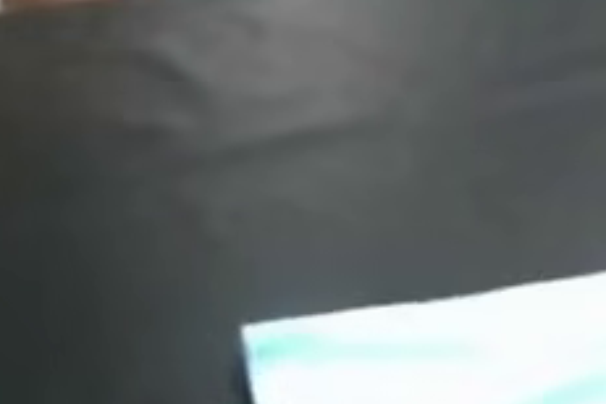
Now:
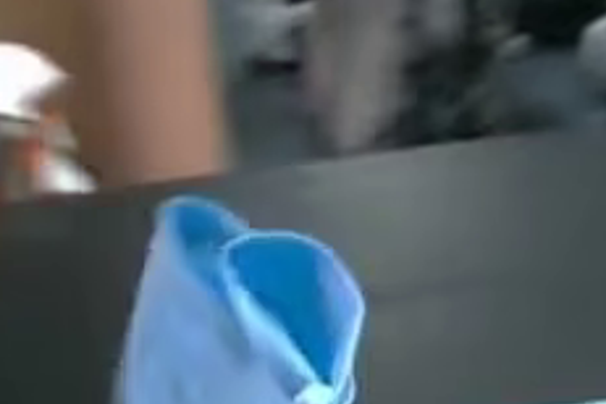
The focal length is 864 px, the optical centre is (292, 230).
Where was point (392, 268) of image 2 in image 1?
[351, 98]
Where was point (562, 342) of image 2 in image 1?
[537, 179]
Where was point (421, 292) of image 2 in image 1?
[384, 125]
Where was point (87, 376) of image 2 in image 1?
[31, 240]
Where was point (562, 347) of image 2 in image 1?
[538, 185]
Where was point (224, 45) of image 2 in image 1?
out of view
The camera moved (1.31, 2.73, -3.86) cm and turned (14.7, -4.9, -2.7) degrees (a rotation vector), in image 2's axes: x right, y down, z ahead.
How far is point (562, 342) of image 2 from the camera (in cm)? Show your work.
Same point in image 1: (537, 179)
Lens distortion: small
Without the rotation = (537, 179) rotated by (-14.7, 4.9, 2.7) degrees = (622, 419)
Disparity in y = 419 − 342 = 77 px
Pixels from centre = 419 − 230 = 189 px
Depth = (focal length × move down − pixels from centre × move ahead) ÷ disparity = (864 × 2.73 − 189 × (-3.86)) ÷ 77 = (2358.72 − (-729.54)) ÷ 77 = 3088.26 ÷ 77 = 40.1 cm
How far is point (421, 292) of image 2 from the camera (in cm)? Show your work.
Same point in image 1: (384, 125)
Lens distortion: small
Without the rotation = (384, 125) rotated by (-14.7, 4.9, 2.7) degrees = (460, 354)
Disparity in y = 354 − 292 = 62 px
Pixels from centre = 354 − 230 = 124 px
Depth = (focal length × move down − pixels from centre × move ahead) ÷ disparity = (864 × 2.73 − 124 × (-3.86)) ÷ 62 = (2358.72 − (-478.64)) ÷ 62 = 2837.36 ÷ 62 = 45.8 cm
